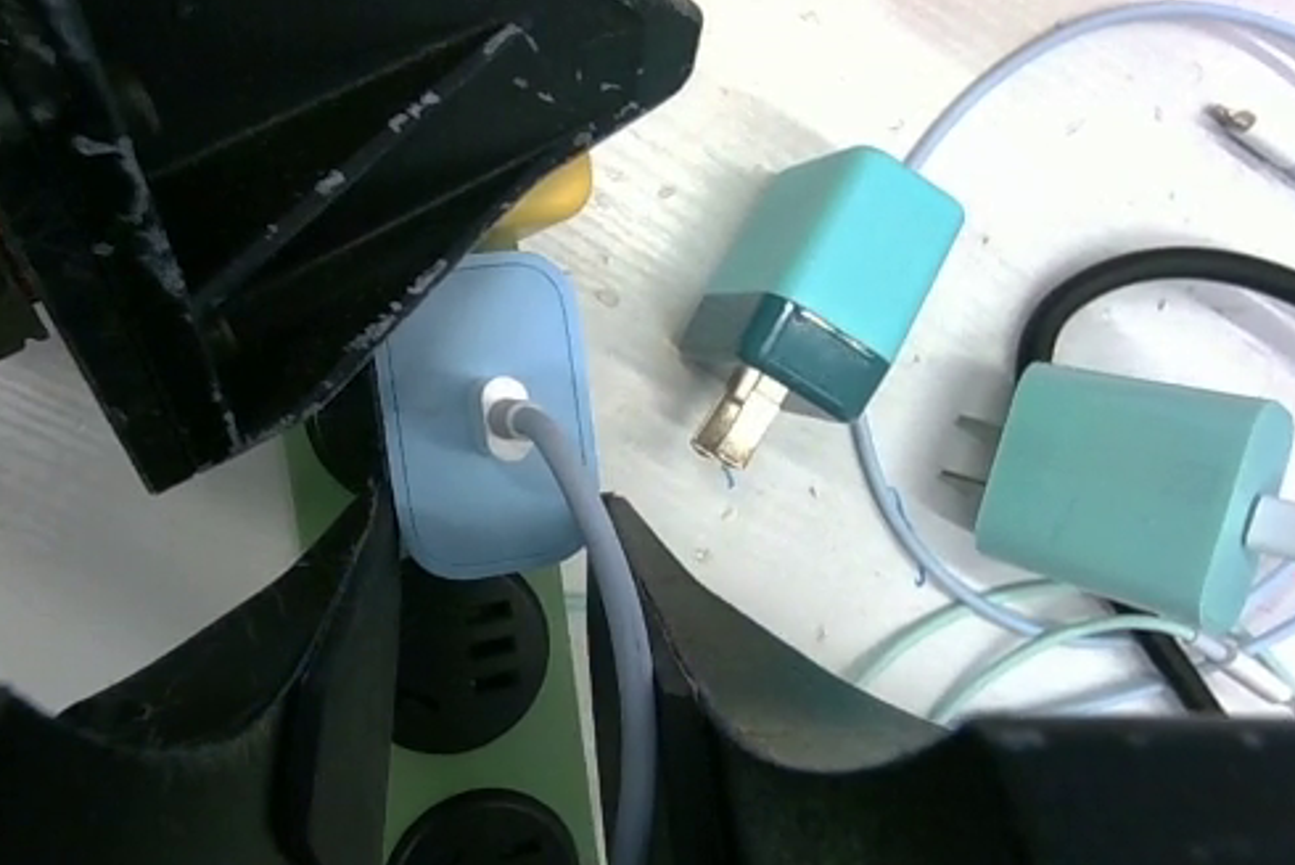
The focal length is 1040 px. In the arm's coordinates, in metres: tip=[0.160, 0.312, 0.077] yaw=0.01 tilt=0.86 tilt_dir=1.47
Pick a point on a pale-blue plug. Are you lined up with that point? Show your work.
Pale-blue plug: at (479, 408)
Where the gripper would land if lowered straight down: (495, 522)
Error right in the image ≈ -0.004 m
Error up in the image ≈ 0.017 m
Image right, in the arm's axes = (cos(yaw), sin(yaw)) = (cos(0.01), sin(0.01)) = (1.000, 0.010)
Image up, in the arm's axes = (-sin(yaw), cos(yaw)) = (-0.010, 1.000)
Move = error right · image right + error up · image up = -0.004 · (1.000, 0.010) + 0.017 · (-0.010, 1.000) = (-0.004, 0.017) m
Goal = tip + move = (0.160, 0.312) + (-0.004, 0.017) = (0.156, 0.329) m
Length of the move = √((-0.004)² + 0.017²) = 0.017 m
Lined up (within 0.02 m)? 0.017 < 0.02, so yes
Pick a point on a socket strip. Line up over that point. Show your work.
Socket strip: at (479, 792)
Where the gripper would land if lowered straight down: (495, 522)
Error right in the image ≈ 0.001 m
Error up in the image ≈ -0.054 m
Image right, in the arm's axes = (cos(yaw), sin(yaw)) = (cos(0.01), sin(0.01)) = (1.000, 0.010)
Image up, in the arm's axes = (-sin(yaw), cos(yaw)) = (-0.010, 1.000)
Move = error right · image right + error up · image up = 0.001 · (1.000, 0.010) + (-0.054) · (-0.010, 1.000) = (0.002, -0.054) m
Goal = tip + move = (0.160, 0.312) + (0.002, -0.054) = (0.162, 0.258) m
Length of the move = √(0.002² + (-0.054)²) = 0.054 m
Already lined up (within 0.02 m)? 0.054 ≥ 0.02, so no
